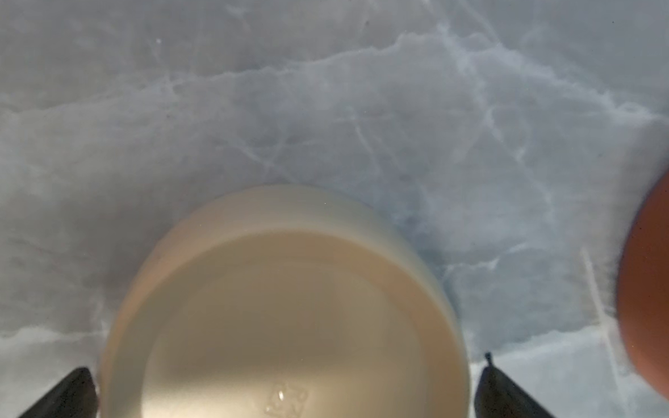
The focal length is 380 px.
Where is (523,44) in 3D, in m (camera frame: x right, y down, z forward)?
(0.044, -0.037, 0.094)

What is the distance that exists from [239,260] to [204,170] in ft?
0.085

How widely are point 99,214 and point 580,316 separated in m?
0.128

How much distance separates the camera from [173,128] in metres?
0.085

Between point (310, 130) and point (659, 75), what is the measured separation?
0.282ft

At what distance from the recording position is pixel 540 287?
0.111m

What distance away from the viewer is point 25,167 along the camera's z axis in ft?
0.269

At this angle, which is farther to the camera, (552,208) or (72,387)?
(552,208)

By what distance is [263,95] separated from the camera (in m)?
0.087

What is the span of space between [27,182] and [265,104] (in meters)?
0.060

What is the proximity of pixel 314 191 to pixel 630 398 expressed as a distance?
0.351 feet

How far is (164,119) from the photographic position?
0.085 m

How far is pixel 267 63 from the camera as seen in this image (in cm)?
8.5

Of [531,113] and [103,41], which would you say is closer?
[103,41]

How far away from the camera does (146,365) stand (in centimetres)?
7.9

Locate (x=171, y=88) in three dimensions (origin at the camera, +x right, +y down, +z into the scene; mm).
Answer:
(-38, -26, 83)

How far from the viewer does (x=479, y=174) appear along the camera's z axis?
0.101 m

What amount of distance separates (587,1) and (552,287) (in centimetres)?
6.7

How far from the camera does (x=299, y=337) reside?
8.3 centimetres

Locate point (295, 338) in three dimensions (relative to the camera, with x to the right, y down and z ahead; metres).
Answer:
(-0.009, 0.025, 0.082)
